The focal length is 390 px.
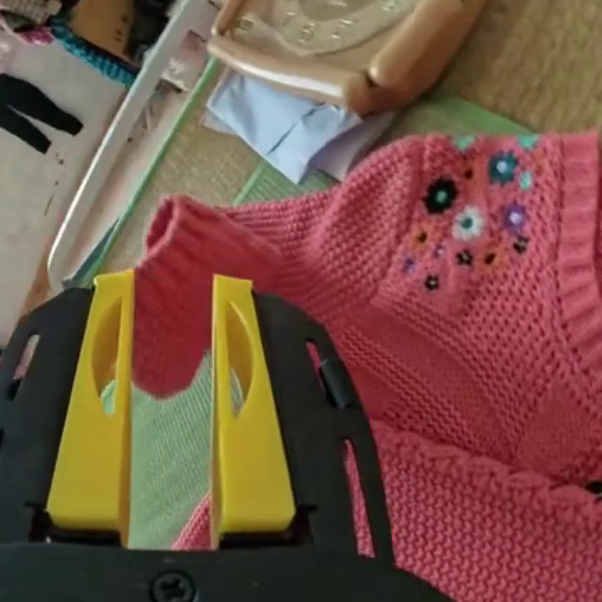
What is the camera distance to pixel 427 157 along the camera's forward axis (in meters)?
0.269

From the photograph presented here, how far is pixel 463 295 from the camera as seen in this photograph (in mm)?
256

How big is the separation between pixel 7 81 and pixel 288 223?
2.501 meters

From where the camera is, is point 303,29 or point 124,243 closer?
point 303,29

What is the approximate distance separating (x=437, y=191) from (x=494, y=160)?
46 mm

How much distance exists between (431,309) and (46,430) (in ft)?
0.812

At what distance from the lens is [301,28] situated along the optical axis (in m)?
0.380

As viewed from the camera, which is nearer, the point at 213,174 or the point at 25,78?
the point at 213,174

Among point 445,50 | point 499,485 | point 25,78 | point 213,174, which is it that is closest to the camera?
point 499,485

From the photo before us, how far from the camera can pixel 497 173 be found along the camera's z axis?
25.1 cm

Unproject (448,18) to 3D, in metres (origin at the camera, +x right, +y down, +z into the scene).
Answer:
(0.127, -0.205, 0.251)

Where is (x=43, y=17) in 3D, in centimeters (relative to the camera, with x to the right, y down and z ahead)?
(-101.8, -127.0, 118.0)

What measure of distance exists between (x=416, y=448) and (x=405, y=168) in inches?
7.38

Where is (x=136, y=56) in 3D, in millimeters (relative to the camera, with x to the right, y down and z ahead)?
(-734, -1228, 1601)

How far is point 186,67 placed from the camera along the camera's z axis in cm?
160.9

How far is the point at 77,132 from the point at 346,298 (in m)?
2.587

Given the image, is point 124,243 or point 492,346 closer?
point 492,346

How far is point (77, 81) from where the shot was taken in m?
1.961

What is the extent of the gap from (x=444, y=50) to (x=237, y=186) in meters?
0.283

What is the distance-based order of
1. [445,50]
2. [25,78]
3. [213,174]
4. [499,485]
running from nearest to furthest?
[499,485], [445,50], [213,174], [25,78]

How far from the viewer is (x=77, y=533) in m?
0.053

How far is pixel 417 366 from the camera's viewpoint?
0.271 meters

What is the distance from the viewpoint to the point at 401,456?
0.246m
